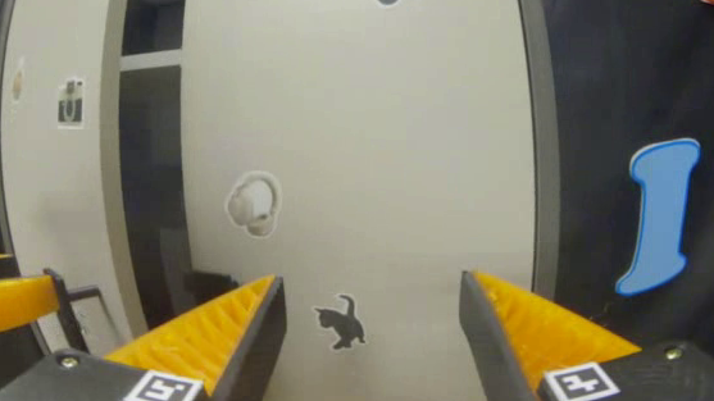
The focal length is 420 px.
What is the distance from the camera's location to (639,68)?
0.47 m

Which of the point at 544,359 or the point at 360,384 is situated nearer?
the point at 544,359

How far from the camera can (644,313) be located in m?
0.59

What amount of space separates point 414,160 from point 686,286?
2.228 feet

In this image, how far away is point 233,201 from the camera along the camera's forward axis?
0.910 feet

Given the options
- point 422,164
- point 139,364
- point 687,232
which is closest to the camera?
point 139,364

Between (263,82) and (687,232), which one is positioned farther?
(687,232)

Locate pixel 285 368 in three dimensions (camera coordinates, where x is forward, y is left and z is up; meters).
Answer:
(0.300, 0.056, -0.155)

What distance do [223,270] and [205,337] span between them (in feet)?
0.61

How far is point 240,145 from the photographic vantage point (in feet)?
0.88

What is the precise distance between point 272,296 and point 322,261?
131 mm

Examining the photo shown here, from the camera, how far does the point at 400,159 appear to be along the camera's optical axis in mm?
254

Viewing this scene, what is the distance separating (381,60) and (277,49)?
0.234 feet

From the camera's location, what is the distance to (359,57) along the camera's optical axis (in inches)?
9.62

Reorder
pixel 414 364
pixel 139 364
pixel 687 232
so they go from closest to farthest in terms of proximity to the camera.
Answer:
pixel 139 364, pixel 414 364, pixel 687 232

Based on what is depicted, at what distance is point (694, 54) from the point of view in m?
0.45

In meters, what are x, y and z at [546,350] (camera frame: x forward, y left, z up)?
(0.100, -0.051, -0.051)

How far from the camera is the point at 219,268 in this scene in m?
0.29

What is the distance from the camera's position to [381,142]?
253 mm

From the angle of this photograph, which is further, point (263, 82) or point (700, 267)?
point (700, 267)

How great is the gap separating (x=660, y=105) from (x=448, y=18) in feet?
1.55

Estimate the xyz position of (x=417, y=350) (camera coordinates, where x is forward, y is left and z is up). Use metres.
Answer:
(0.280, -0.042, -0.126)

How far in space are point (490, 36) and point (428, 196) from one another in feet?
0.40
